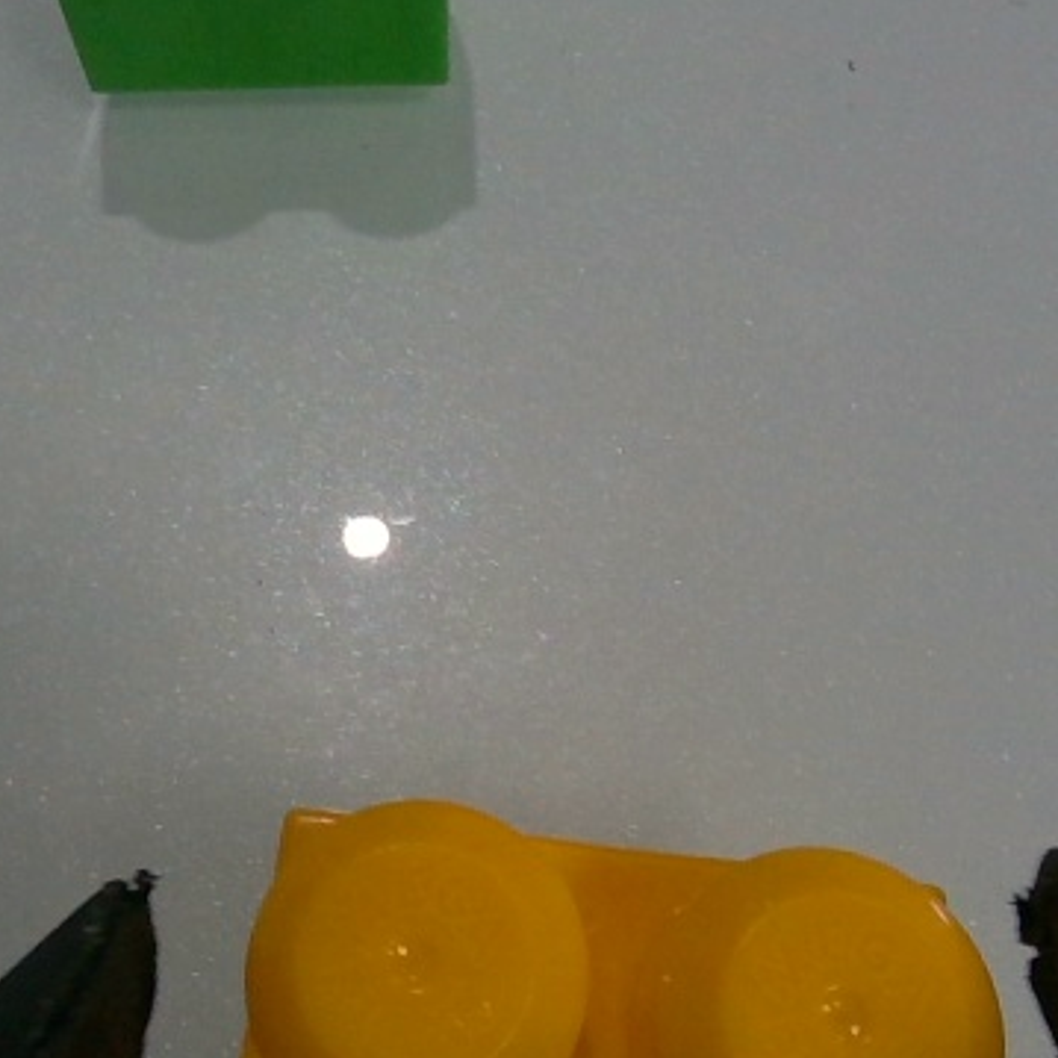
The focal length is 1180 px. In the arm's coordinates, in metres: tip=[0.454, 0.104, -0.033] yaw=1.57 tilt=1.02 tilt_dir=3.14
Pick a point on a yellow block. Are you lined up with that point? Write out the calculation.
Yellow block: at (614, 1027)
Spot straight below the gripper: (553, 864)
Gap right in the image ≈ 0.005 m
Gap up in the image ≈ -0.013 m
Image right, in the arm's axes = (cos(yaw), sin(yaw)) = (cos(1.57), sin(1.57)) = (0.001, 1.000)
Image up, in the arm's axes = (-sin(yaw), cos(yaw)) = (-1.000, 0.001)
Move = gap right × image right + gap up × image up = 0.005 × (0.001, 1.000) + (-0.013) × (-1.000, 0.001) = (0.013, 0.005) m
New position = tip + move = (0.454, 0.104) + (0.013, 0.005) = (0.467, 0.109) m
Length of the move = √(0.013² + 0.005²) = 0.014 m
Lined up (within 0.02 m)? 0.014 < 0.02, so yes
